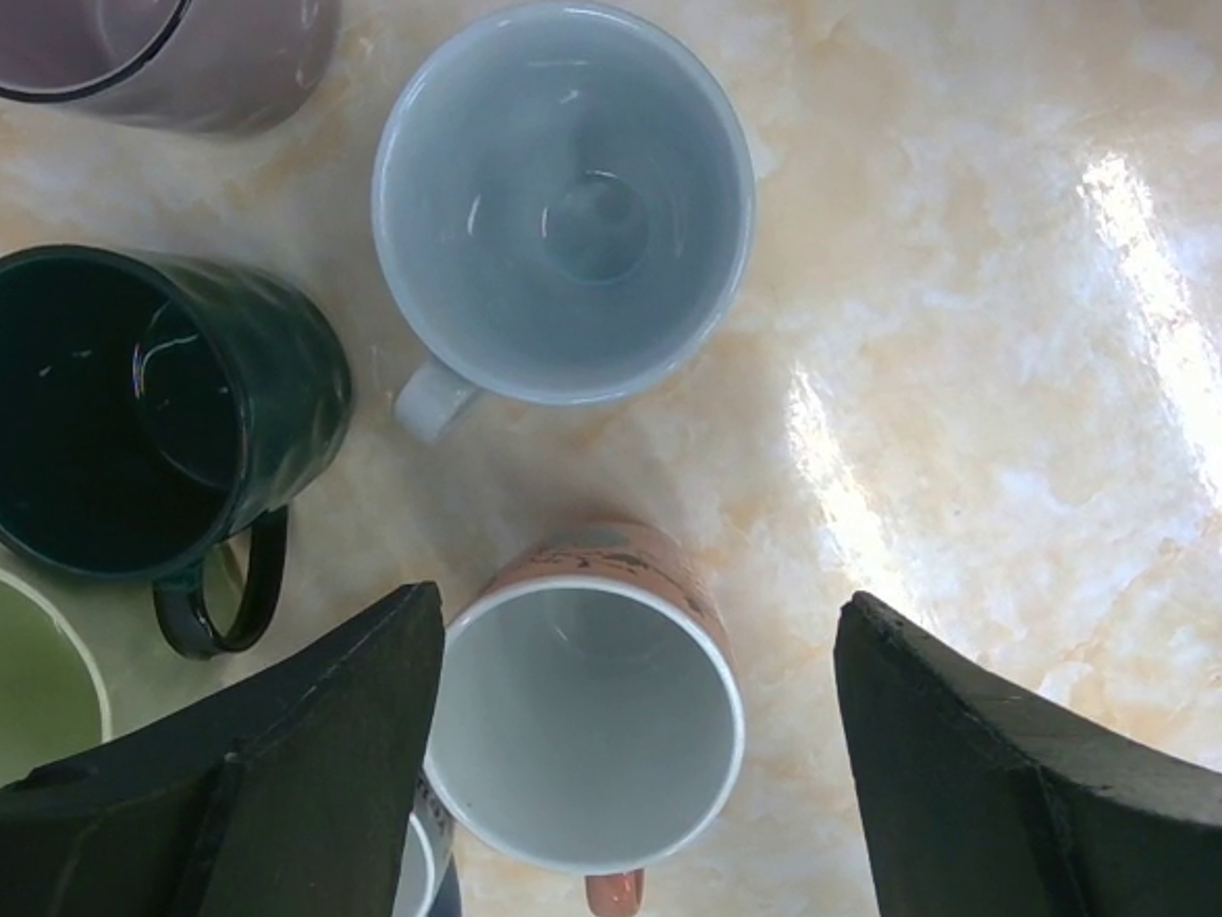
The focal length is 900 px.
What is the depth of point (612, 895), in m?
0.25
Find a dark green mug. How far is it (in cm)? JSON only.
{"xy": [140, 379], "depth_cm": 30.6}
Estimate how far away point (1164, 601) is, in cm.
30.4
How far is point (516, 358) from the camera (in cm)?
21.5
